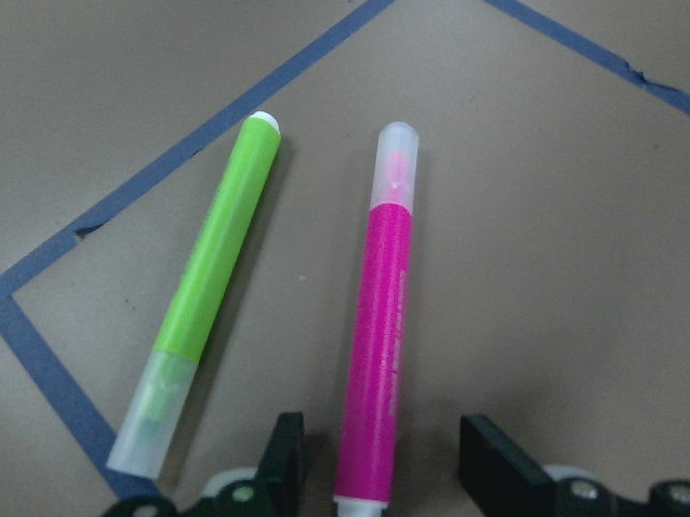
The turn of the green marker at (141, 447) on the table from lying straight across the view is 76°.
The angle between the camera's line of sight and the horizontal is 65°.
